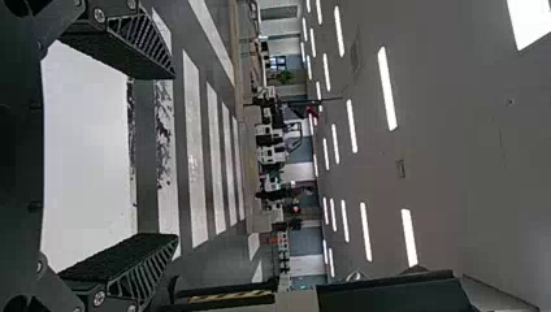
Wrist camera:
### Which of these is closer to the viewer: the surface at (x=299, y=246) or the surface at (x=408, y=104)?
The surface at (x=408, y=104).

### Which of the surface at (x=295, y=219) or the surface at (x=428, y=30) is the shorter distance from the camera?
The surface at (x=428, y=30).

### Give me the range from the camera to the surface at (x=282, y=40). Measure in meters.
13.05 m.

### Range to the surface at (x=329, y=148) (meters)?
9.88 m.

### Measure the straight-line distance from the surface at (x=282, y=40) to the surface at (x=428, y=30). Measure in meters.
10.89 m.

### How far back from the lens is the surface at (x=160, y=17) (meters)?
2.71 m.

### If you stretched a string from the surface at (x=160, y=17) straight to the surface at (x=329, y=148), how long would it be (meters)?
7.80 m.

